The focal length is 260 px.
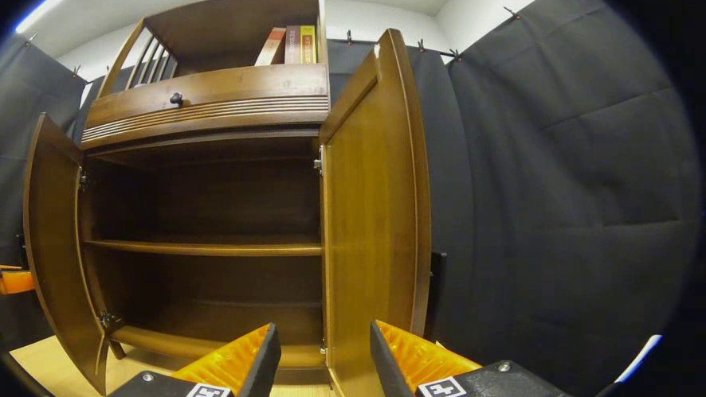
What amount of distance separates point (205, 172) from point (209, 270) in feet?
1.20

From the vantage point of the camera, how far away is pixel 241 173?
711 mm

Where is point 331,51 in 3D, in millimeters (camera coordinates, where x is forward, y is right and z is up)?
(1013, -74, 788)

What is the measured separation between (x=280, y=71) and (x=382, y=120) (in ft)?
1.11

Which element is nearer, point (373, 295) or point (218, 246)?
point (373, 295)

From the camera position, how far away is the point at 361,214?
0.23 meters

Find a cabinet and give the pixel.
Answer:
[217,153]

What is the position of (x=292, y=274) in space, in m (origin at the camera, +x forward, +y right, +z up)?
(0.741, -0.182, -0.270)

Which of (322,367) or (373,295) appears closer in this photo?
(373,295)

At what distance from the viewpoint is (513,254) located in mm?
739

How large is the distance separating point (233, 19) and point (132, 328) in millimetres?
1072

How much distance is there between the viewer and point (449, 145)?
0.99 meters

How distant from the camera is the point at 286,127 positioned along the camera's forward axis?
0.40m

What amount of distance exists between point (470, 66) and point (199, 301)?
1548mm

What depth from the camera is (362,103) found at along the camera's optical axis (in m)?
0.21

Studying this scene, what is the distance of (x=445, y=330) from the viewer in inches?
34.14

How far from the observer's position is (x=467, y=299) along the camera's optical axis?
891 mm

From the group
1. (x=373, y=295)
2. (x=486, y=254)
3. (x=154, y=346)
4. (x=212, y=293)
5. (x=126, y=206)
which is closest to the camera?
(x=373, y=295)
